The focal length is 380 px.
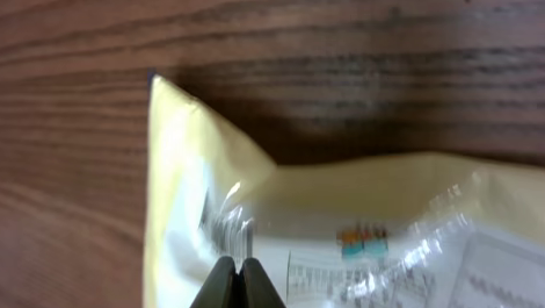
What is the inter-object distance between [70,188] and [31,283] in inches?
2.83

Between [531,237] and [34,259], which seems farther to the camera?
[34,259]

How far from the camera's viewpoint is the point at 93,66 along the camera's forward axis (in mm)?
159

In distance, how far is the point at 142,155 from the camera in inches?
6.35

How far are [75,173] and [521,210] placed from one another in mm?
179

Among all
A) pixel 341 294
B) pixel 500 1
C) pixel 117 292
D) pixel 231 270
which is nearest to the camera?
pixel 231 270

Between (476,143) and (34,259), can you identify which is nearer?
(476,143)

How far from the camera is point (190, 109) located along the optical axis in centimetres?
13.4

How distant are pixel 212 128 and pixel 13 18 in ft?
0.403

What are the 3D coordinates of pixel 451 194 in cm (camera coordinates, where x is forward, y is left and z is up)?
(12.4, -5.6, -1.3)

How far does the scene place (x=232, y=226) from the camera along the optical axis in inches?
5.40

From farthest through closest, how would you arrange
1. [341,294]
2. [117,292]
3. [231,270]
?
[117,292] → [341,294] → [231,270]

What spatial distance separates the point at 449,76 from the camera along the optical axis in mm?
119

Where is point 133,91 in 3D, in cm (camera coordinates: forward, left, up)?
(15.5, 5.9, 2.7)

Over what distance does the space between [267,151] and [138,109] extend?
0.060 metres

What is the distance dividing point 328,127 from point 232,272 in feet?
0.221

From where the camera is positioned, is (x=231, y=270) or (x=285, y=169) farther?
(x=285, y=169)

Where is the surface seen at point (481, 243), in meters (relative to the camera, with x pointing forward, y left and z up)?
(0.121, -0.063, -0.027)

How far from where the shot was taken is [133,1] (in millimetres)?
146

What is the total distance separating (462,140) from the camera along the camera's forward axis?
0.123 metres

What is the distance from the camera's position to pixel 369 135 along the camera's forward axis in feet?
0.429

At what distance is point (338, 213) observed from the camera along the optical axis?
13.3 centimetres

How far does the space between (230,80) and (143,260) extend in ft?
0.315
